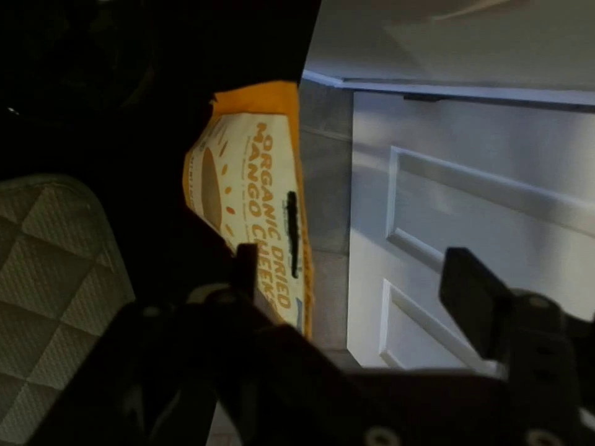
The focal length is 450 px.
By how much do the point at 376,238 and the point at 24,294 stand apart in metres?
0.922

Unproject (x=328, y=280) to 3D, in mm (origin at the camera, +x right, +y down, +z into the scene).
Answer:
(87, 165, 1319)

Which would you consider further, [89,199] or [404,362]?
[404,362]

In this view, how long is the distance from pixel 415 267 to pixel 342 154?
0.371 m

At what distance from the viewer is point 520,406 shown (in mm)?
78

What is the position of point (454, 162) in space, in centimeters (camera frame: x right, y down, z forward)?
(28.0, -10.9, 83.9)

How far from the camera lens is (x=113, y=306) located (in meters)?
0.348

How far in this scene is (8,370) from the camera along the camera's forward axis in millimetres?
331

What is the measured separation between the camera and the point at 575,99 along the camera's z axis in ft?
1.843

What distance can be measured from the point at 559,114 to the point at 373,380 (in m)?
0.650

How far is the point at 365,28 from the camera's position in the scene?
1.733 ft

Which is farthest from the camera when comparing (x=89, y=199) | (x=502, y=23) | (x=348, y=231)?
(x=348, y=231)

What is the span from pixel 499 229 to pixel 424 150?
0.231 m

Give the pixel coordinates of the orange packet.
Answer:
(260, 198)

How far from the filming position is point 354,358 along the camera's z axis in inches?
56.74

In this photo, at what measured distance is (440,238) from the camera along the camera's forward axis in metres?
0.905

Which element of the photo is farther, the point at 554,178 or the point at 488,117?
the point at 488,117

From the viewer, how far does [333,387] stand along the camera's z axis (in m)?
0.081
